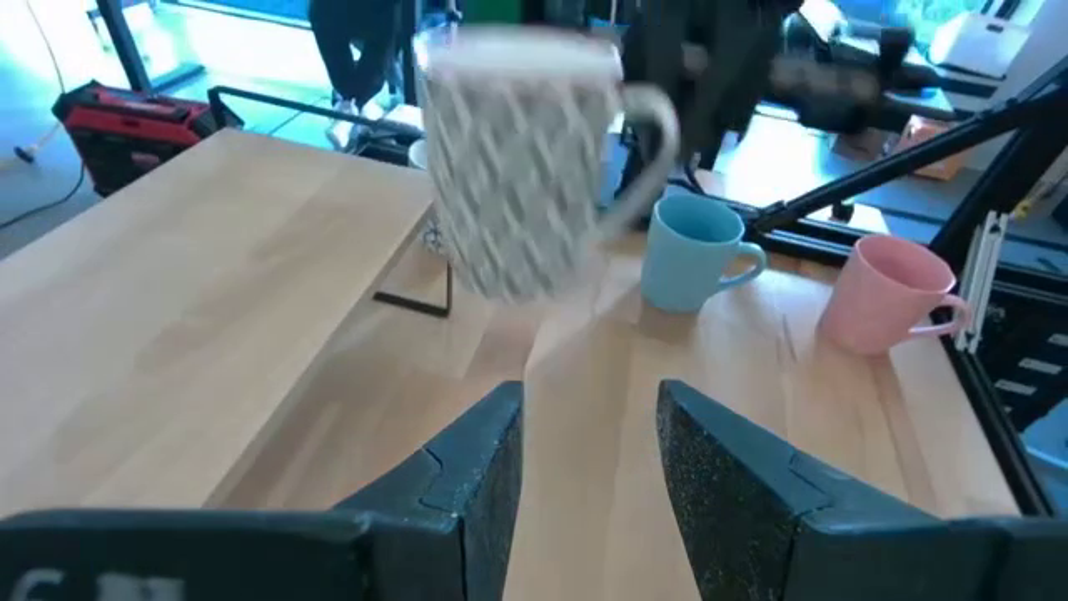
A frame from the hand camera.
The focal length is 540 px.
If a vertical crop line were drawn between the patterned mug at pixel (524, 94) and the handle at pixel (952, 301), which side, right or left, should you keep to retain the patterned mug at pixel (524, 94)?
left
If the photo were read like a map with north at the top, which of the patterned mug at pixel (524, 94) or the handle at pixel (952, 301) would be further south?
the handle
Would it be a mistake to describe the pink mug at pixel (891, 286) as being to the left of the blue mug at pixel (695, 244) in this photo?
yes
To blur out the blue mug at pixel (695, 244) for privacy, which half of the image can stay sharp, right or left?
left
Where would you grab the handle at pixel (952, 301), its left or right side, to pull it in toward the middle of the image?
left
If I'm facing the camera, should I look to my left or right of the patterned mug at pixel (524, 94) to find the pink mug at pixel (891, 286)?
left
